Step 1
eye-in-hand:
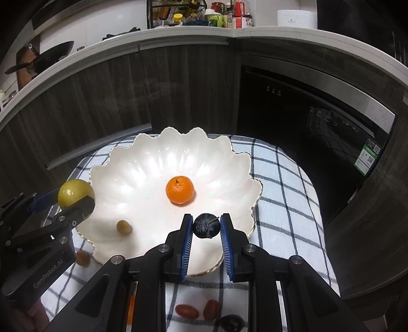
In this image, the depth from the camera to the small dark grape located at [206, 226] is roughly 111mm.
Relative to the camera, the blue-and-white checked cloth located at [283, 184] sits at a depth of 283mm.
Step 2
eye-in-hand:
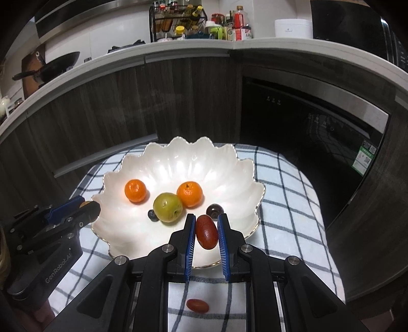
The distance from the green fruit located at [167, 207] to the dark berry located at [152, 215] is 43mm.
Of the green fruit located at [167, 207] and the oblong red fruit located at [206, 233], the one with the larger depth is the green fruit.
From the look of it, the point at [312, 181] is 439mm from the camera.
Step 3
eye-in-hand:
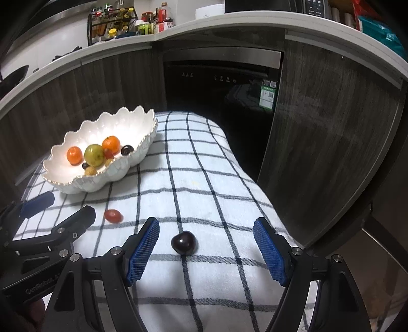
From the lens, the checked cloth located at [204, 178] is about 251mm away.
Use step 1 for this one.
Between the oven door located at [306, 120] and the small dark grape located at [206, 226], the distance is 439mm.
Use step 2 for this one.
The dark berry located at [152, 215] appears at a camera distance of 250mm.
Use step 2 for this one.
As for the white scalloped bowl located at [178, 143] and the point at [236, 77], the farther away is the point at [236, 77].
